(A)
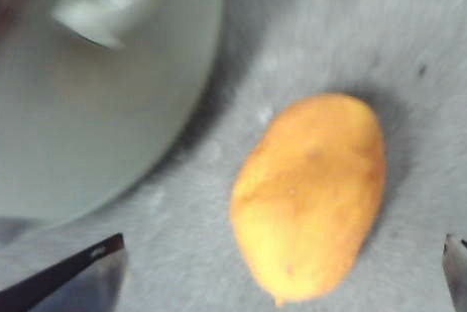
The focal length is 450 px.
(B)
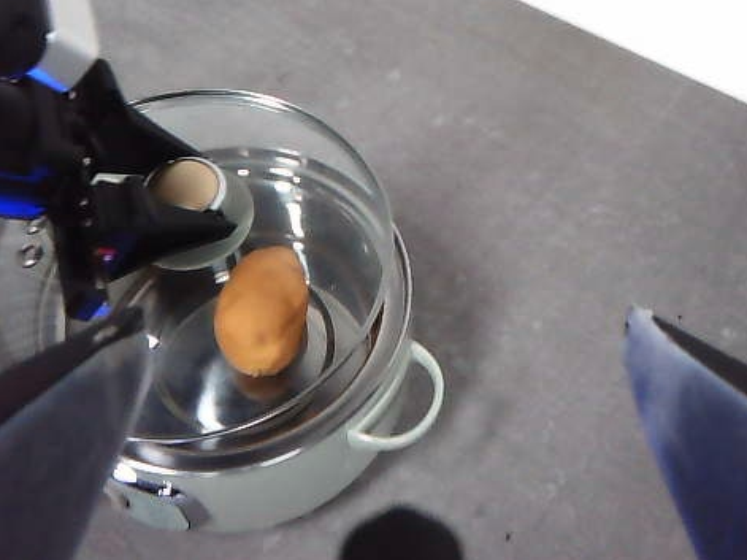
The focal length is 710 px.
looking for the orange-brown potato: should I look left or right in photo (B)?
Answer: left
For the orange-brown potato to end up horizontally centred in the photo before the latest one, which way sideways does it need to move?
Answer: left
